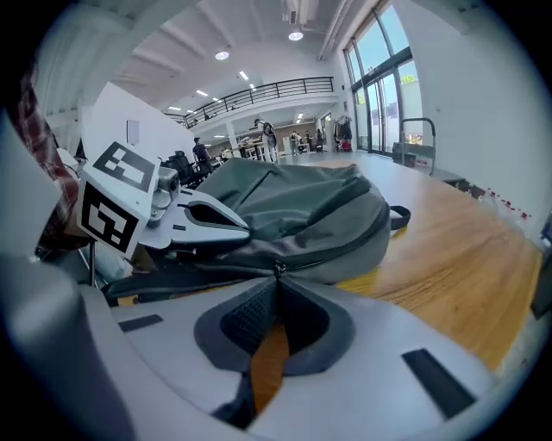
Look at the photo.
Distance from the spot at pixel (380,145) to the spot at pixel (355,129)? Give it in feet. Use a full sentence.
From the spot at pixel (355,129) to the spot at pixel (380,145) it is 5.5 ft.
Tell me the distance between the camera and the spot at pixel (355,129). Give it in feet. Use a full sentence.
The spot at pixel (355,129) appears at a camera distance of 13.9 ft.
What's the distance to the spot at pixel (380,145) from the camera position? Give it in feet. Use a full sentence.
In camera coordinates, the spot at pixel (380,145) has a depth of 10.4 ft.
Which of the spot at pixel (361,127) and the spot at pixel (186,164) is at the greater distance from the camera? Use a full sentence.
Seen from the camera, of the spot at pixel (361,127) and the spot at pixel (186,164) the further one is the spot at pixel (361,127).
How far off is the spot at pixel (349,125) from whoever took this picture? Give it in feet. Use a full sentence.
As far as I can tell, the spot at pixel (349,125) is 13.7 ft from the camera.
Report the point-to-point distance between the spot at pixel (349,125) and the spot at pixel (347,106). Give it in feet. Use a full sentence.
The distance of the spot at pixel (349,125) from the spot at pixel (347,106) is about 2.6 ft.
